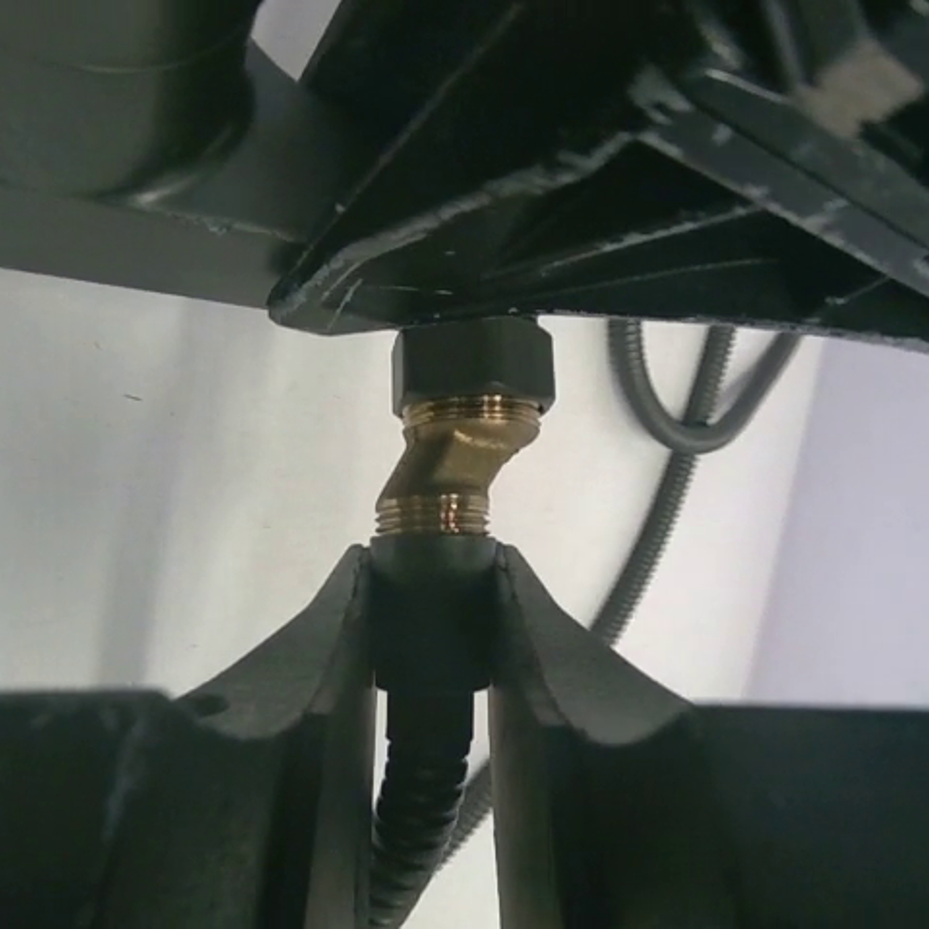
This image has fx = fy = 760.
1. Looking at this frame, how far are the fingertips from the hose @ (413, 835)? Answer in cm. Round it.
5 centimetres
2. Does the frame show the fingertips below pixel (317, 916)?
no
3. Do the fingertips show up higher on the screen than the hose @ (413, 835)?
yes
